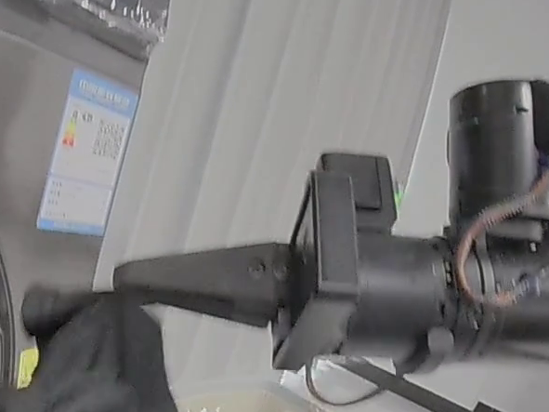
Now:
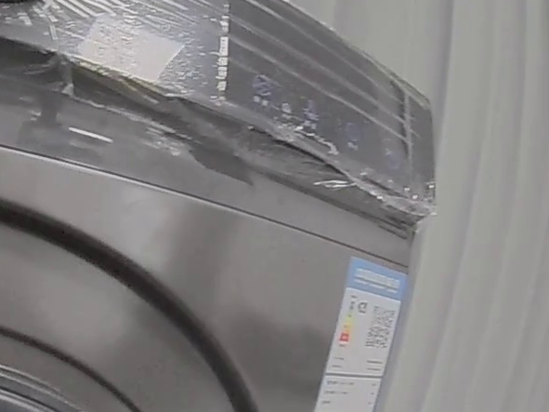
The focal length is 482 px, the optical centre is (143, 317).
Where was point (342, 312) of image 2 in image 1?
[64, 119]
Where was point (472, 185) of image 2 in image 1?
[275, 65]
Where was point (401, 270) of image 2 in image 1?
[131, 90]
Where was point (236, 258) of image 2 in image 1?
out of view
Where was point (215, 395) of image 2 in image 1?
out of view
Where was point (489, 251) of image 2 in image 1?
[287, 130]
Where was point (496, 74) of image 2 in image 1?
out of view
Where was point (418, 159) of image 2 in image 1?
out of view
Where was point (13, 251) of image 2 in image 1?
out of view
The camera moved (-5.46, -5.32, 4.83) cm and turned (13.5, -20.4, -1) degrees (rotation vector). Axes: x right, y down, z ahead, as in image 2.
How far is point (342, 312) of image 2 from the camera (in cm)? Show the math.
Same point in image 1: (64, 119)
Lens distortion: too large to triangulate
Depth by eye ≈ 27.9 cm
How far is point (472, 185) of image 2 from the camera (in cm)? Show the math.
Same point in image 1: (275, 65)
Lens distortion: too large to triangulate
Depth by eye ≈ 99.0 cm
